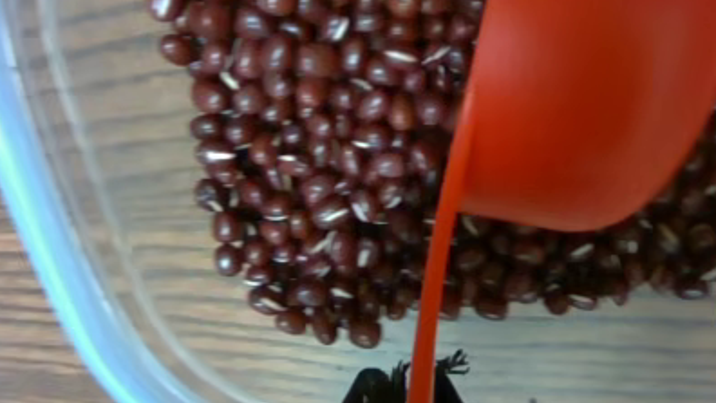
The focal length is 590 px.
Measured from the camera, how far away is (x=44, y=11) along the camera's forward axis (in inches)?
6.36

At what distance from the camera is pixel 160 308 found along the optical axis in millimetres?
193

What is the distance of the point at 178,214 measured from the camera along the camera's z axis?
17.7 cm

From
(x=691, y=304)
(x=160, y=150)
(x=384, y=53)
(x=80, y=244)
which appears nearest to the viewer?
(x=384, y=53)

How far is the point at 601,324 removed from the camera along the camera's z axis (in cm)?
15.7

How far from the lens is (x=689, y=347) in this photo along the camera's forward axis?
15.3 cm

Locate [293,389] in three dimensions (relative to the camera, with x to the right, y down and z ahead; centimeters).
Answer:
(-2.0, 6.1, 19.3)

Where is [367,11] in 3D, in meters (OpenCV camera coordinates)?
(0.002, -0.035, 0.108)

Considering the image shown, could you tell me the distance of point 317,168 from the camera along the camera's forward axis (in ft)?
0.390

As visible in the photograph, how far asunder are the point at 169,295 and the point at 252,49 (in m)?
0.101

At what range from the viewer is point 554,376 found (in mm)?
167

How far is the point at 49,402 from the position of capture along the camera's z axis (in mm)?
224

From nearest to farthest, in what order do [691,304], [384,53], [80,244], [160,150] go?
[384,53] < [691,304] < [160,150] < [80,244]

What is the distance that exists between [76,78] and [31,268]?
7.0 centimetres

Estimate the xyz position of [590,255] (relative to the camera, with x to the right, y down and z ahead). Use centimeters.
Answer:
(4.7, 1.1, 11.4)

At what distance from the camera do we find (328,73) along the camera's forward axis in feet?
0.367

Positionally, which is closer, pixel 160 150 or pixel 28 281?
pixel 160 150

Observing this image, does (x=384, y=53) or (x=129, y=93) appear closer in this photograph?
(x=384, y=53)

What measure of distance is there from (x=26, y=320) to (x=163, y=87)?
10.4 cm

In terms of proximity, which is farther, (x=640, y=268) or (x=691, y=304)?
(x=691, y=304)

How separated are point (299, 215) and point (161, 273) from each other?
0.083 metres

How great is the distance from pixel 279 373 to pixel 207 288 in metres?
0.036

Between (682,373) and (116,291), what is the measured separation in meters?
0.172
